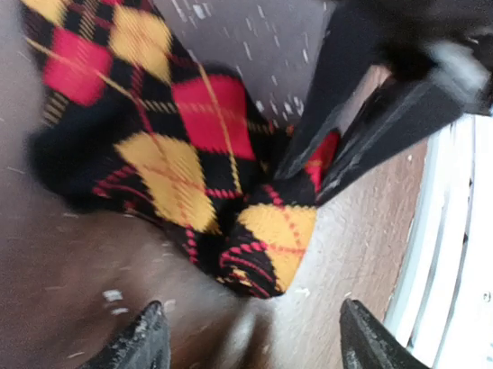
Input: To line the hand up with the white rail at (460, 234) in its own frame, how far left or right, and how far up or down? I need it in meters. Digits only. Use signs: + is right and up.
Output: [0.149, -0.037]
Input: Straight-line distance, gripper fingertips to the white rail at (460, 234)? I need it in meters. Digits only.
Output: 0.173
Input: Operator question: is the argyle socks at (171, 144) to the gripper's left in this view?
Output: yes
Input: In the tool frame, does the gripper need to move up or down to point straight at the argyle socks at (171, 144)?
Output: up
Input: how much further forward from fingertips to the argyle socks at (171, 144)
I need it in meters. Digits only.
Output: 0.061
